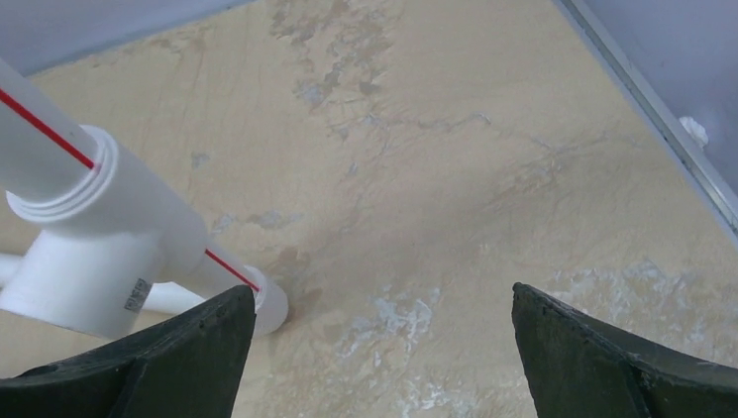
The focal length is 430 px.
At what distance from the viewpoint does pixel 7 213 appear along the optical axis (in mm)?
377

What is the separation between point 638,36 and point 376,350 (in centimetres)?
33.8

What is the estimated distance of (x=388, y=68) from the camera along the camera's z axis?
37.6 cm

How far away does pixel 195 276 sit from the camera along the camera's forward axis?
0.187 metres

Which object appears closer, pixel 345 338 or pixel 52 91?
pixel 345 338

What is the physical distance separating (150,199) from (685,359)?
15.3 centimetres

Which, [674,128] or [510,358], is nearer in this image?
[510,358]

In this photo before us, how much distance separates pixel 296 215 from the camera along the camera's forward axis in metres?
0.325

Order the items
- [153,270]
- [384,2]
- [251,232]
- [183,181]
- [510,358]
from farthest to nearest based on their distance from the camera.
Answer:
[384,2] → [183,181] → [251,232] → [510,358] → [153,270]

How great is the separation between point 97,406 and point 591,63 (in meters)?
0.383

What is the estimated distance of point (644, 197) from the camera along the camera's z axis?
0.929ft

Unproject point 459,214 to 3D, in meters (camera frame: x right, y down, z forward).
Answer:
(0.064, 0.004, 0.302)

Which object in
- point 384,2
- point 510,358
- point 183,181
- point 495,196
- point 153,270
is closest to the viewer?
point 153,270

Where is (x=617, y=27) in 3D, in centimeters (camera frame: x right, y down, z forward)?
(22.2, -16.3, 37.5)

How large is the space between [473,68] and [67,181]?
1.028ft

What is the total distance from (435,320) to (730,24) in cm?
27.8

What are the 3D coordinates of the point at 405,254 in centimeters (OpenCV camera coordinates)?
(2.5, 3.1, 29.6)

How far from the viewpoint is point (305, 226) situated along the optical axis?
12.58 inches

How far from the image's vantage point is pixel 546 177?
303 millimetres

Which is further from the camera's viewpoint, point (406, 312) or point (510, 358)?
point (406, 312)

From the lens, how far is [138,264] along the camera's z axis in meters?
0.146

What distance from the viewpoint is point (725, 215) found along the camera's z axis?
0.890 ft

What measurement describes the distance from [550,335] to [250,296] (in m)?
0.093
